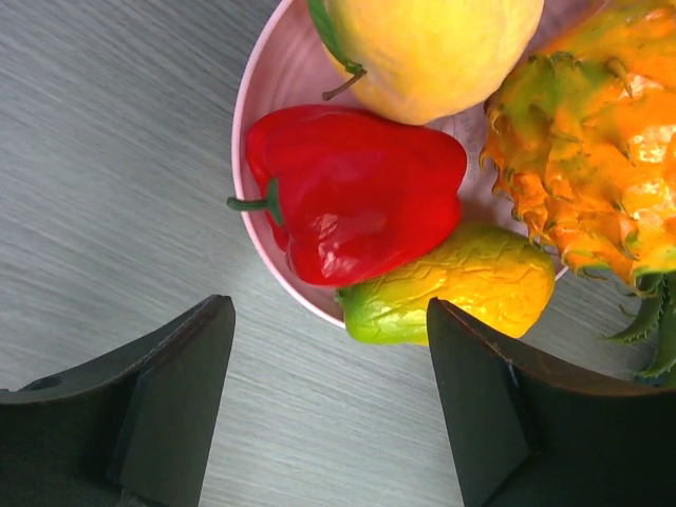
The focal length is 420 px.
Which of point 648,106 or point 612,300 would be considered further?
point 612,300

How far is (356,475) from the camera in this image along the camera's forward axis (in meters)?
0.312

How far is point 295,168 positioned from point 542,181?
88mm

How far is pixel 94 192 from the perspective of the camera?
20.3 centimetres

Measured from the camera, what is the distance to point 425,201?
16.6cm

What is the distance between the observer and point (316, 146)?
0.145 meters

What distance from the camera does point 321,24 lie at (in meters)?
0.139

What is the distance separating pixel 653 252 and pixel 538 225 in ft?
0.139

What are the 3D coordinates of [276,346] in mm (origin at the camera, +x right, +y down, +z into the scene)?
(-39, 56, 255)

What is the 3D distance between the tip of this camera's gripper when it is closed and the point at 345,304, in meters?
0.053

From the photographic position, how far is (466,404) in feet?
0.350

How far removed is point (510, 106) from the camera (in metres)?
0.148

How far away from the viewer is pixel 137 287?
0.740 feet

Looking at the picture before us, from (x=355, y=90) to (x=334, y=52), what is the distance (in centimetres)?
1.7

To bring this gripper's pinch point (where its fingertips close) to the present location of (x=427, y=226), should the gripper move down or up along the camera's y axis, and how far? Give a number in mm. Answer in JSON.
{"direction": "up", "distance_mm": 30}

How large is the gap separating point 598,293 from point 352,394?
0.180 meters

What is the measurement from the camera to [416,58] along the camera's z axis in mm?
131

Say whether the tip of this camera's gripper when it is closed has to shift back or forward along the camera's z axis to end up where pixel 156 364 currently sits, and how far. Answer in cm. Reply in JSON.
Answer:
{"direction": "back", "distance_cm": 6.4}

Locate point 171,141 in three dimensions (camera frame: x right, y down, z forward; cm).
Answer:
(-8.1, -5.5, 19.9)

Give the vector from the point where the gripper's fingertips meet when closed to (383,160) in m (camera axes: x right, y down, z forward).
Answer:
(0.020, -0.053, 0.003)

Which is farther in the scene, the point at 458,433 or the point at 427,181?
the point at 427,181

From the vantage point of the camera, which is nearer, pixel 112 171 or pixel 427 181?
pixel 427 181

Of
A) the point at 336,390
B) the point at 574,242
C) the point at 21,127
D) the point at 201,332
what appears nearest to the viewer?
the point at 201,332

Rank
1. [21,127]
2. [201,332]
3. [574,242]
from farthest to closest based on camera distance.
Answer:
1. [21,127]
2. [574,242]
3. [201,332]

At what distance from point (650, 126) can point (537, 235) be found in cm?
6.6

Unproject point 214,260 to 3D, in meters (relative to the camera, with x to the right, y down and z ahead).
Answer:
(-0.068, 0.002, 0.226)

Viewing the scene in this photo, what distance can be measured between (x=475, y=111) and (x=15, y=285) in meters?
0.254
